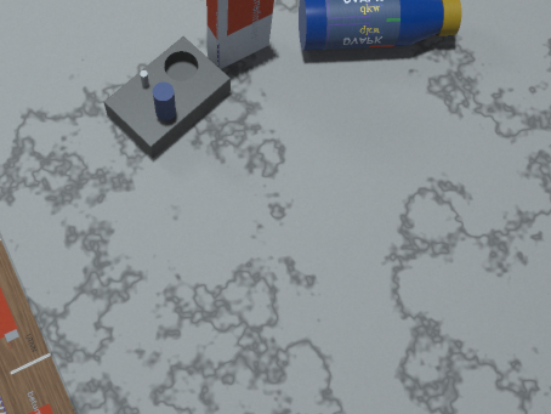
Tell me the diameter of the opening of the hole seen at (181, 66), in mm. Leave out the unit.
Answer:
25
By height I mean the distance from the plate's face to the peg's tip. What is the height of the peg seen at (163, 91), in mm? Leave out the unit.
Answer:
30
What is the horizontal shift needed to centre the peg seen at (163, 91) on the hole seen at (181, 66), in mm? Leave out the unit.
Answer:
40
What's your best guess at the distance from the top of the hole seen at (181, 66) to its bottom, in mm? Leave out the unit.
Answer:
13
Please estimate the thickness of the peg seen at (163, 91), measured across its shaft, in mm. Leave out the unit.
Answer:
15
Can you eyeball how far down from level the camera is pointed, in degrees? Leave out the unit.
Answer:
69
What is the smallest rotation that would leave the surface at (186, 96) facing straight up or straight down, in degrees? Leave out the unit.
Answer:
0
